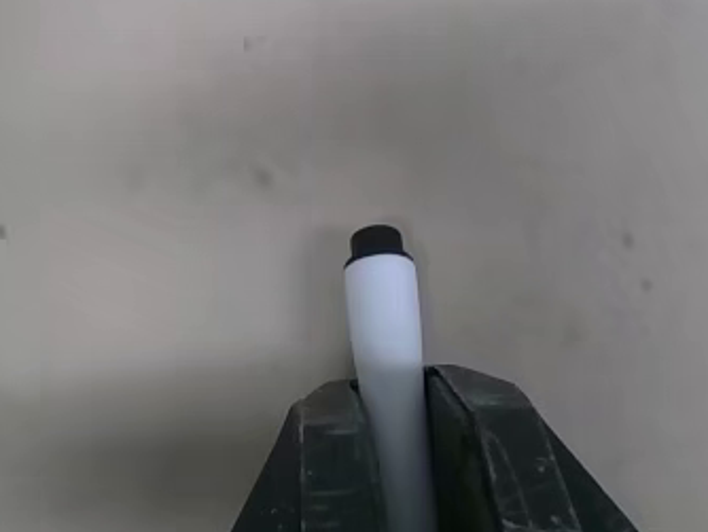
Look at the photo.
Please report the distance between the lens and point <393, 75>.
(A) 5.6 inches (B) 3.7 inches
A
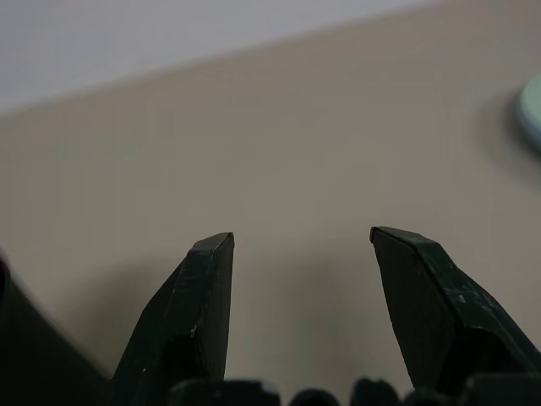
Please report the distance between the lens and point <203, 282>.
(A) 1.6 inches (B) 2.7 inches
B
